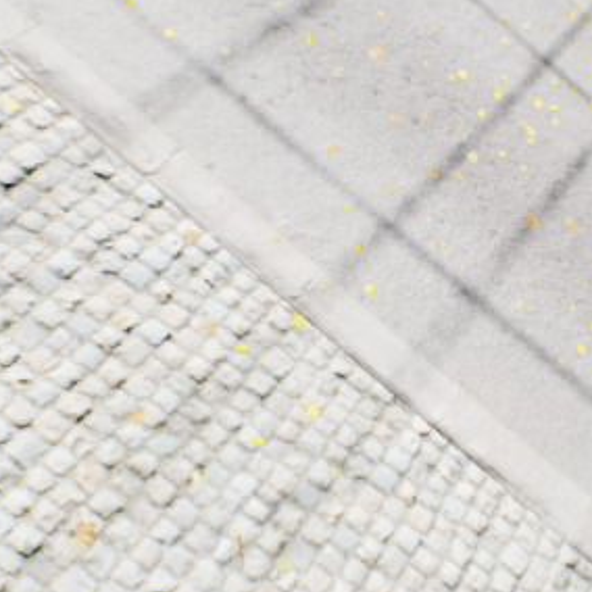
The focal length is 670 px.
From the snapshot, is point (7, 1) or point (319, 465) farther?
point (7, 1)

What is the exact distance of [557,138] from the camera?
19.4 feet

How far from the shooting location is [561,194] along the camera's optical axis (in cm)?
569

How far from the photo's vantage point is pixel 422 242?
17.2 ft

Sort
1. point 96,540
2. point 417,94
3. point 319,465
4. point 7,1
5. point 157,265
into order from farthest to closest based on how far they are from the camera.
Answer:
point 417,94, point 7,1, point 157,265, point 319,465, point 96,540

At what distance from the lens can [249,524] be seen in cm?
425

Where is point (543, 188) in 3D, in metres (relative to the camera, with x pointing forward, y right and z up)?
(5.67, 2.23, 0.97)

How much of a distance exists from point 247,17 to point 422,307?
2822mm

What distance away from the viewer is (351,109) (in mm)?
5557

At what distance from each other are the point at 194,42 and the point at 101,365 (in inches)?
104

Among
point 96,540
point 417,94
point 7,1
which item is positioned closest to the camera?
point 96,540

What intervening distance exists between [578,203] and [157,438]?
13.2 ft

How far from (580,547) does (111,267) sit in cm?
379

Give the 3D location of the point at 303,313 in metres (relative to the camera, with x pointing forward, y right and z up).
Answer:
(4.85, 0.09, -0.12)

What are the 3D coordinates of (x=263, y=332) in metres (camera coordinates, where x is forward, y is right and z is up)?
(4.75, -0.18, -0.25)

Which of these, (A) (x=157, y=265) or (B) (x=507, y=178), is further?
(B) (x=507, y=178)

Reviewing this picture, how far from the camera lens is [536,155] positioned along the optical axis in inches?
228

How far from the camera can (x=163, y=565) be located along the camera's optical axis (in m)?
4.13

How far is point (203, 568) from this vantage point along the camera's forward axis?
4.15 metres

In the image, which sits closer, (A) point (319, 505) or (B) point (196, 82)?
(A) point (319, 505)

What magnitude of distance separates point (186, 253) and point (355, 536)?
86.9 inches

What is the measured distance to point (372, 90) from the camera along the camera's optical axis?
18.6 feet

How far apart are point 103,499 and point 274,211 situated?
220 centimetres
